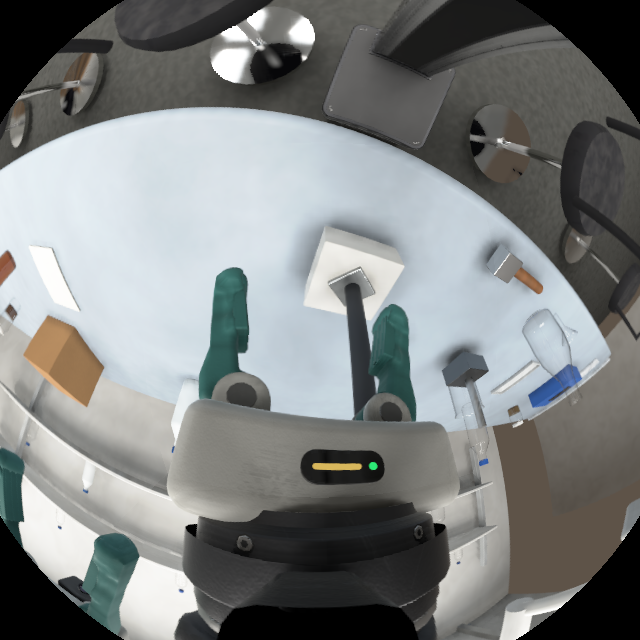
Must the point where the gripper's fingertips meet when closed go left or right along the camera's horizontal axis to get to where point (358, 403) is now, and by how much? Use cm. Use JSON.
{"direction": "right", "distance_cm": 3.6}

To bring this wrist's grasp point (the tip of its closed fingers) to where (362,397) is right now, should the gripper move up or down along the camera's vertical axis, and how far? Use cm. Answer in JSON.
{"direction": "down", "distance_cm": 7.7}

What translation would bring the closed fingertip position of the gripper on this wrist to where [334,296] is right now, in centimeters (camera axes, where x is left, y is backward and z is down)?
(-2.3, -19.4, -2.3)

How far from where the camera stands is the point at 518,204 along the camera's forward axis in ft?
2.907

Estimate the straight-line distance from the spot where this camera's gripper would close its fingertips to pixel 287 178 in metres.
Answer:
0.216

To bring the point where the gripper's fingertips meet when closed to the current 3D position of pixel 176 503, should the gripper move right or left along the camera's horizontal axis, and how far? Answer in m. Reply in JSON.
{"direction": "left", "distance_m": 0.025}

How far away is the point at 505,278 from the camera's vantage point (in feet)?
0.962

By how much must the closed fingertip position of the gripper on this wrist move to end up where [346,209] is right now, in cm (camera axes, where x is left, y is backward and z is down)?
(-3.9, -15.8, -13.9)

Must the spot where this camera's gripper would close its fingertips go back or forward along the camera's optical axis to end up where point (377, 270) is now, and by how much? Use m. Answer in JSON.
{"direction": "forward", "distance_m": 0.160}

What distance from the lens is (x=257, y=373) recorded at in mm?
604

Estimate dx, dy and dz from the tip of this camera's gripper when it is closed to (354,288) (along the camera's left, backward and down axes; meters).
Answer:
(-0.047, -0.162, -0.030)

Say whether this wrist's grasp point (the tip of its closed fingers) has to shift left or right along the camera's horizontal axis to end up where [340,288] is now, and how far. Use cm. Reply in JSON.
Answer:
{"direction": "right", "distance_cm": 3.0}

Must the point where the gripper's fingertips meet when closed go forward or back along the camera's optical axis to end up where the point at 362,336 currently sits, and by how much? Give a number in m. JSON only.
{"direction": "forward", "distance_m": 0.108}

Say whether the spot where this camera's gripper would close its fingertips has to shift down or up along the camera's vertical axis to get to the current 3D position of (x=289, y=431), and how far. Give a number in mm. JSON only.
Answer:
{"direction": "down", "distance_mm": 34}

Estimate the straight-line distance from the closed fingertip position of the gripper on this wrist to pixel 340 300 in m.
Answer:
0.197

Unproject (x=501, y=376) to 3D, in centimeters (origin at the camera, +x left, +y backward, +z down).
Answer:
(-69.7, -65.3, 21.7)

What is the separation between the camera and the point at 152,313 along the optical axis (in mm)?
434

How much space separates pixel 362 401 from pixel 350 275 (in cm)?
16.2
